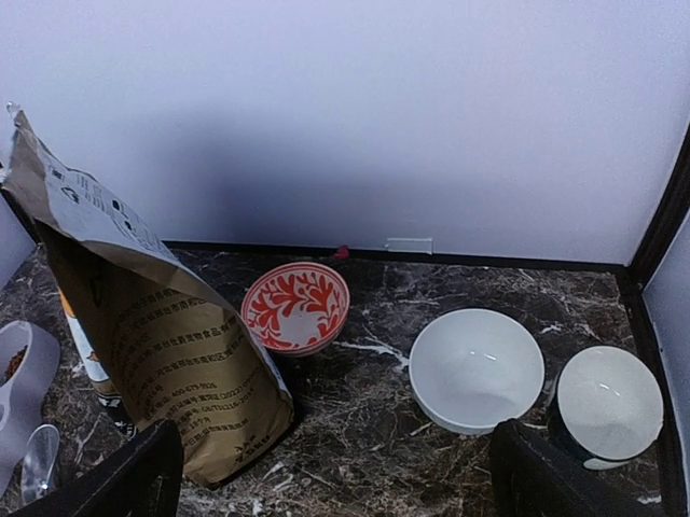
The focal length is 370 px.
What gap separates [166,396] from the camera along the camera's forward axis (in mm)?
227

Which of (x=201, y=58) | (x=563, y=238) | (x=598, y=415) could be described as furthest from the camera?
(x=563, y=238)

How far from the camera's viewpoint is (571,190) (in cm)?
38.0

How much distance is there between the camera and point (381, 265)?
47.5 centimetres

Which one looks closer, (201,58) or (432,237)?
(201,58)

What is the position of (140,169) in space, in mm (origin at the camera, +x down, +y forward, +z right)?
(-138, 504, -298)

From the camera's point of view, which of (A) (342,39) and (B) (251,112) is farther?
(B) (251,112)

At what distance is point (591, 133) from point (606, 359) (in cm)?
24.1

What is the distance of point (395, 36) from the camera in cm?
31.4

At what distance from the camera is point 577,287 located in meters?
0.40

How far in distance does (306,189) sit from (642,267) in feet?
1.59

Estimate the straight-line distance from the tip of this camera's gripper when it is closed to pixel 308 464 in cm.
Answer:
25.7

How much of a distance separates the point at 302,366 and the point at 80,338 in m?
0.24

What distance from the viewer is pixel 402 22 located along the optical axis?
0.30 m

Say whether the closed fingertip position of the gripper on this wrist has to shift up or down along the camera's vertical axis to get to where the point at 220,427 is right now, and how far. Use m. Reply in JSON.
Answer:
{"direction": "down", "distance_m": 0.079}

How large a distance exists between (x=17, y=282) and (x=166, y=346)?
67.3 cm

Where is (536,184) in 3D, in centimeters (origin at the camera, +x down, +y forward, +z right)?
(-8.9, 39.0, 24.1)

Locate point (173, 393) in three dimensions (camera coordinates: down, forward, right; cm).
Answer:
(9.3, 22.9, -11.2)

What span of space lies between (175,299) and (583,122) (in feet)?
1.38

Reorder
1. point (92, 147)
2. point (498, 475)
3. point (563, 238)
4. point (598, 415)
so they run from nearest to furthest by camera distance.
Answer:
1. point (498, 475)
2. point (598, 415)
3. point (563, 238)
4. point (92, 147)

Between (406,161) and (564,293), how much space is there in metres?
0.26

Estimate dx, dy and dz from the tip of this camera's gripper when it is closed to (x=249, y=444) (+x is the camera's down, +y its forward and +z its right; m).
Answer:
(0.105, 0.188, -0.073)

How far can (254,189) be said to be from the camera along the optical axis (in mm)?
489

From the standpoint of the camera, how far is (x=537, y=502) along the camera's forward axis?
68 millimetres

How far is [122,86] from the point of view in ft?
1.32

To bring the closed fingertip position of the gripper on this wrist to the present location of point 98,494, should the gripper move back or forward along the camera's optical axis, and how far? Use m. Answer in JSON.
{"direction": "back", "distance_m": 0.039}

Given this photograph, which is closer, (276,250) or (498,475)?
(498,475)
